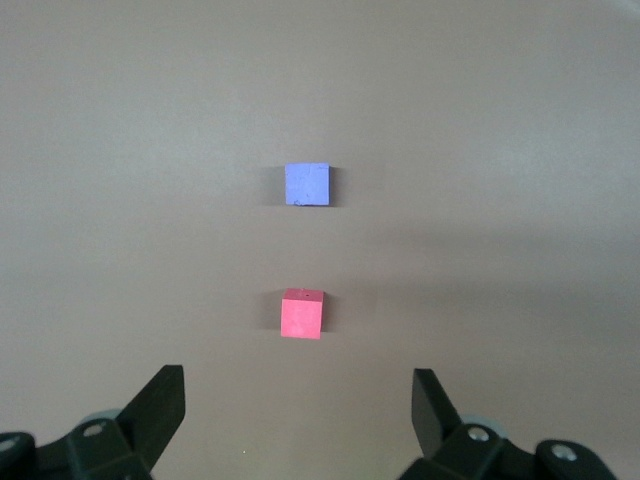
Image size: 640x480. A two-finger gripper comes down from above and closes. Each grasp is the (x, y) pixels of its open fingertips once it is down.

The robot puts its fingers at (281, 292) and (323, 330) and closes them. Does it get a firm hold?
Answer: Yes

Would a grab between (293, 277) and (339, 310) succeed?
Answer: No

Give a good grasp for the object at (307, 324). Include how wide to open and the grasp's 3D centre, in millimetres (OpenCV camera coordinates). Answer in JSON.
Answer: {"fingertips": [[277, 309], [328, 314]], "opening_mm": 80, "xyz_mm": [-32, 106, 609]}

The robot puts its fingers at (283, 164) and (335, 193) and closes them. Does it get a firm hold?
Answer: Yes

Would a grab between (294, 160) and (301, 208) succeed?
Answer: Yes

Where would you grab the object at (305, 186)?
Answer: [[282, 184], [335, 183]]

